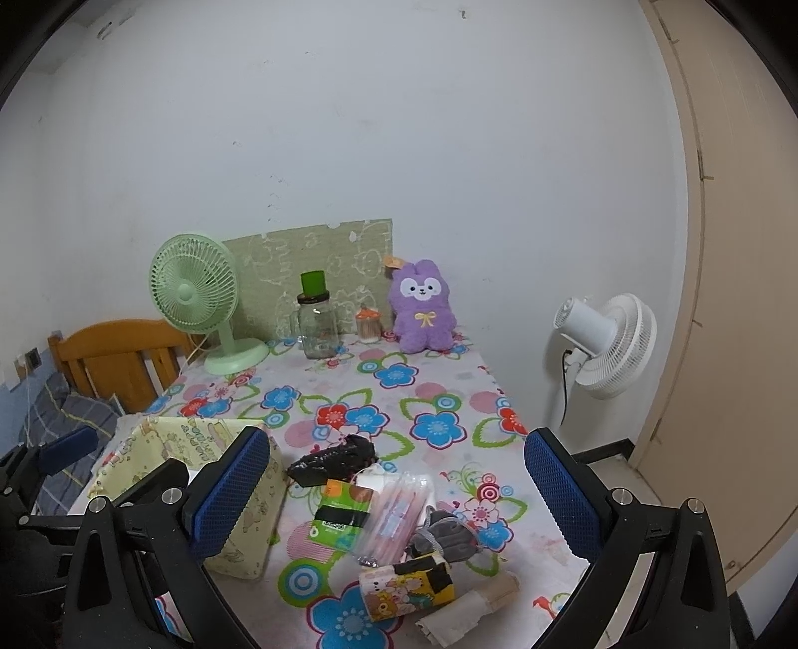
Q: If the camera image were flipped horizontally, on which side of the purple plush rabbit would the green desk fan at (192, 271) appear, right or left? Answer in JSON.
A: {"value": "right"}
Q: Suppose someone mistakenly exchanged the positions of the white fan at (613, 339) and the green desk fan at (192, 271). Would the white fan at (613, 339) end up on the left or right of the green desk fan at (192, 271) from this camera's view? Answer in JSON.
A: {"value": "left"}
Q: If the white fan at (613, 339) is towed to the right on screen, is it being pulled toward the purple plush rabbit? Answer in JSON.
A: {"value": "no"}
